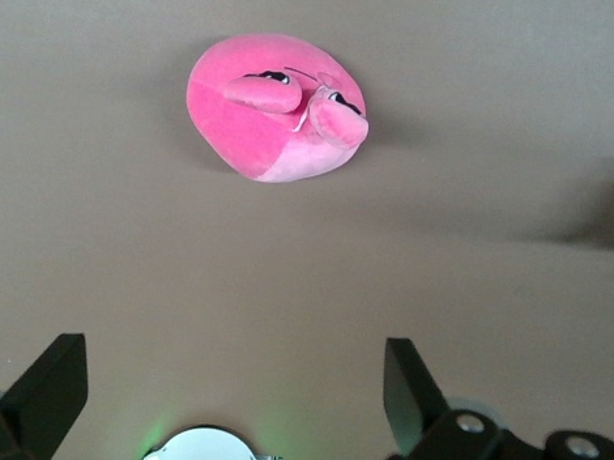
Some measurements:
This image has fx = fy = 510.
The real-world width of the pink toy located at (280, 110) is close to 16.6 cm.
